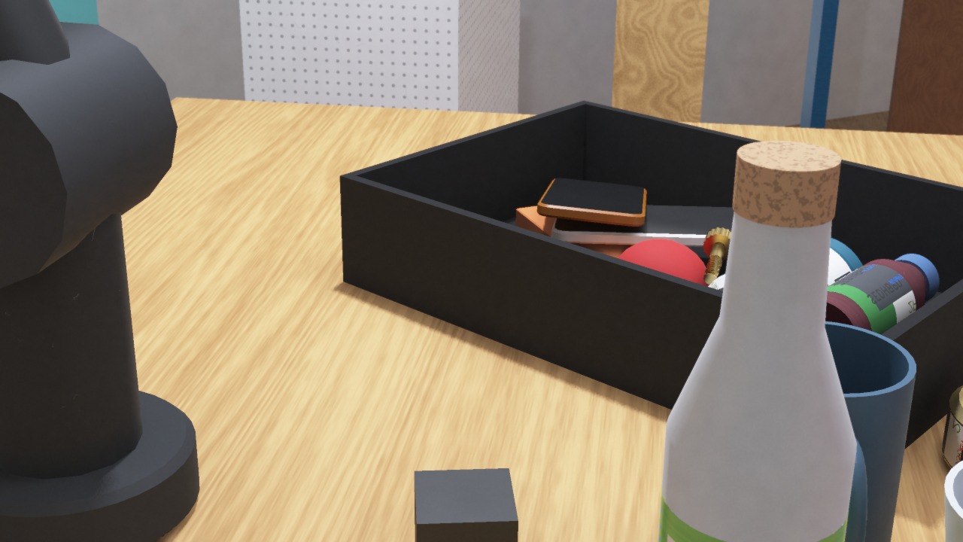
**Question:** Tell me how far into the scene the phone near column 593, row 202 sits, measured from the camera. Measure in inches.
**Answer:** 34.8 inches.

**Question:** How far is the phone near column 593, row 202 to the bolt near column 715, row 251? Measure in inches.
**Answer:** 5.1 inches.

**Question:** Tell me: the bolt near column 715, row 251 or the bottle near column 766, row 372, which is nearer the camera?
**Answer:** The bottle.

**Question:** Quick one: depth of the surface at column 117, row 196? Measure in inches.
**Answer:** 22.0 inches.

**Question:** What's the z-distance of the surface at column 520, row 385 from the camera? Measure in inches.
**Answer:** 29.6 inches.

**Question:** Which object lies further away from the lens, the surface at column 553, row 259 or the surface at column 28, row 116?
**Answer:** The surface at column 553, row 259.

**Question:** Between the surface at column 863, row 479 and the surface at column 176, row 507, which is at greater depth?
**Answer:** The surface at column 176, row 507.

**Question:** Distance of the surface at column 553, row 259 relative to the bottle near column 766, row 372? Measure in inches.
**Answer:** 14.4 inches.

